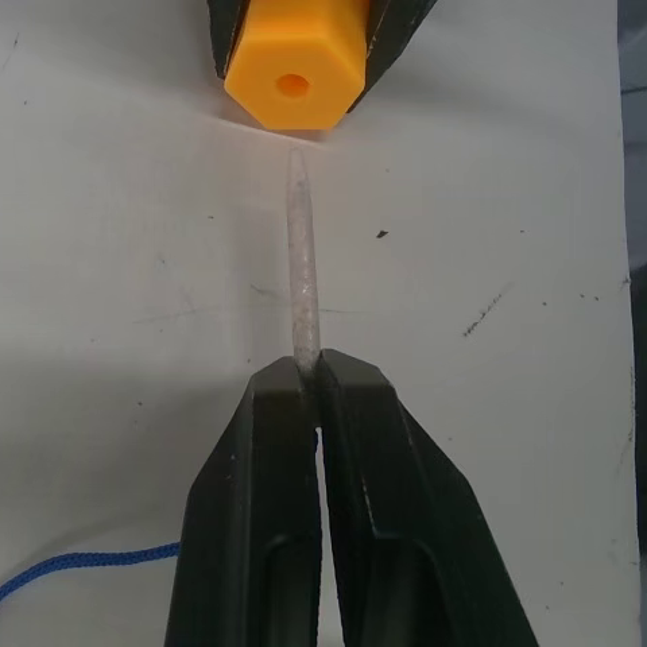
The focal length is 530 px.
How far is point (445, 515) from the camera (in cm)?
6.2
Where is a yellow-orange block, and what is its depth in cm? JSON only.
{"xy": [295, 74], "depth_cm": 11.2}
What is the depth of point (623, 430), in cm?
13.5
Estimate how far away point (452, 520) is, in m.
0.062
